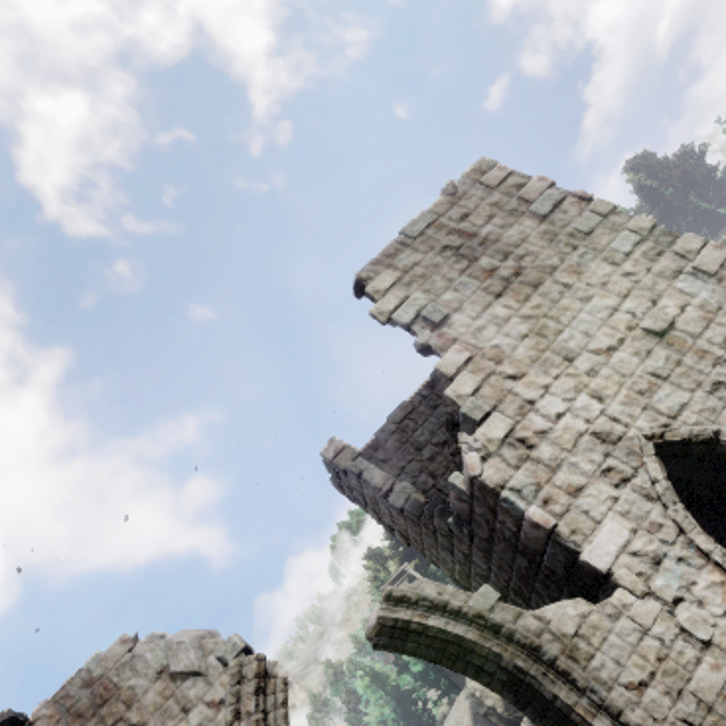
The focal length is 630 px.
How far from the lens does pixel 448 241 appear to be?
39.2 feet

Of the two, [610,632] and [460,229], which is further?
[460,229]

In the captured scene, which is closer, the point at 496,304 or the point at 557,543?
the point at 557,543

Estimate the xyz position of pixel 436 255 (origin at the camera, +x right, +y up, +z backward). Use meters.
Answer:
(1.35, 2.01, -11.77)

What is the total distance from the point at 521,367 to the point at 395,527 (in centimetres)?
601

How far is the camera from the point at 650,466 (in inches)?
349

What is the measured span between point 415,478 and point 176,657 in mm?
8102

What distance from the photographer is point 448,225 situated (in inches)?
480

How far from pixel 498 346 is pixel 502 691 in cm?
504

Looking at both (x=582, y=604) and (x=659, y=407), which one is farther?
(x=659, y=407)

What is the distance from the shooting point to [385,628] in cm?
824

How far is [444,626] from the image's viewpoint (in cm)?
795

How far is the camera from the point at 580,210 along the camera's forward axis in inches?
471

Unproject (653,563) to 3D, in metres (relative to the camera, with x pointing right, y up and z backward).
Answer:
(3.67, -2.52, -8.19)

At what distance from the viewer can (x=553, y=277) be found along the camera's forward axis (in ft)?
36.4

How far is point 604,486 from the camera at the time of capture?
29.0 ft

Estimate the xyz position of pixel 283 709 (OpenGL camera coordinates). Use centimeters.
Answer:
(-102, -435, -795)

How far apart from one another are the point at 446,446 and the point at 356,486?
264cm

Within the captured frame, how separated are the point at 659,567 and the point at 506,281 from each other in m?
5.18

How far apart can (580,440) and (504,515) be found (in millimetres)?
1554

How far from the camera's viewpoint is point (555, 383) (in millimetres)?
9874

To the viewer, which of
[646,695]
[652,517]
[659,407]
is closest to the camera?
[646,695]

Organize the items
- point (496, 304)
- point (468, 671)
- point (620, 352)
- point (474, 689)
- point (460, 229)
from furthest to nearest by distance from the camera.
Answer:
point (474, 689) → point (460, 229) → point (496, 304) → point (620, 352) → point (468, 671)
